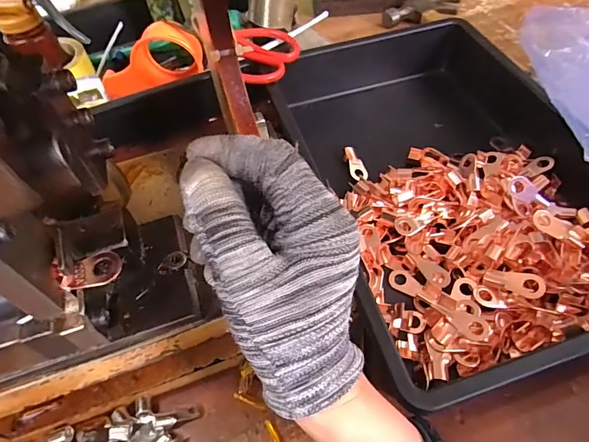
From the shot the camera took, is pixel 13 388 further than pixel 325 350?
Yes

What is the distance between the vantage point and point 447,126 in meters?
0.49

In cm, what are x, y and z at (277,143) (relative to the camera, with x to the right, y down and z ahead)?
(-0.7, -3.4, 17.7)

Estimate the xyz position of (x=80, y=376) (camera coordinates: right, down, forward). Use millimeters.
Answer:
(-126, 92, 241)

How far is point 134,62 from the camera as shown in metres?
0.46

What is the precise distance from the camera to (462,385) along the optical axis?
23.2 cm

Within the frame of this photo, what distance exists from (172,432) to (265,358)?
16.3cm

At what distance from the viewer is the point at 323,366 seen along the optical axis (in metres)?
0.17

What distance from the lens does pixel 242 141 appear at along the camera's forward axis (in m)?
0.18

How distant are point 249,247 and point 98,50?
0.48m

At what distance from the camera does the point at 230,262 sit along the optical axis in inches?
6.50

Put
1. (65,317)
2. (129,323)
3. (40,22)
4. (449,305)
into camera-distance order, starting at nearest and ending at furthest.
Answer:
(65,317)
(129,323)
(449,305)
(40,22)

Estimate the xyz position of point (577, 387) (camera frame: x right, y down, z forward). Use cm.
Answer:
(20.2, 11.9, 28.5)

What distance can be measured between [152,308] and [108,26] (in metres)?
0.46

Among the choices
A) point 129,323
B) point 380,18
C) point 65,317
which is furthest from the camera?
point 380,18

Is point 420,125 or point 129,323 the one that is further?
point 420,125

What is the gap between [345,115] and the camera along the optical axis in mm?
539

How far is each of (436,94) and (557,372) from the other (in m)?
0.34

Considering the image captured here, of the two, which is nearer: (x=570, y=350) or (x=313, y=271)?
(x=313, y=271)

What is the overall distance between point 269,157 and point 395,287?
203 mm

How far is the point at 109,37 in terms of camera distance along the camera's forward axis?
0.53m

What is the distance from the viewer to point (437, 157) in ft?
1.34

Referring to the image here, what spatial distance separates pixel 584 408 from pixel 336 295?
23.4cm
